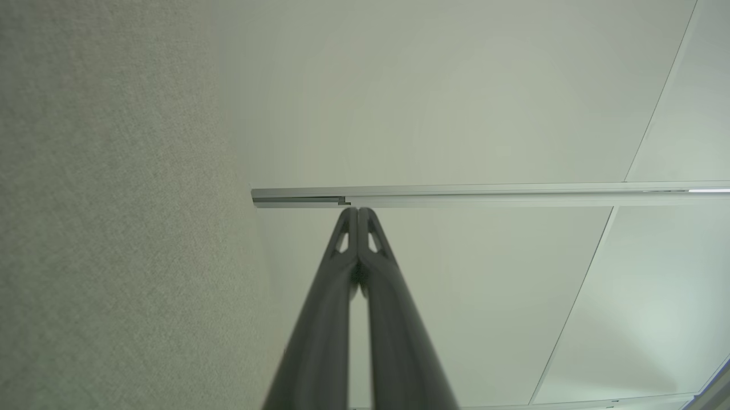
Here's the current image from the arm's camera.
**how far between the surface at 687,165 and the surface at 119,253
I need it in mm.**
1141 millimetres

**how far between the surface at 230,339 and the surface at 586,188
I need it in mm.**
875 millimetres

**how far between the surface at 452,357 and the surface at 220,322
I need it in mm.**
998 millimetres

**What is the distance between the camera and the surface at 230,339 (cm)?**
31.7 centimetres

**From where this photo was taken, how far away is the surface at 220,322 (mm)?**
295 millimetres

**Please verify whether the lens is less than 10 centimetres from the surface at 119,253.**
No

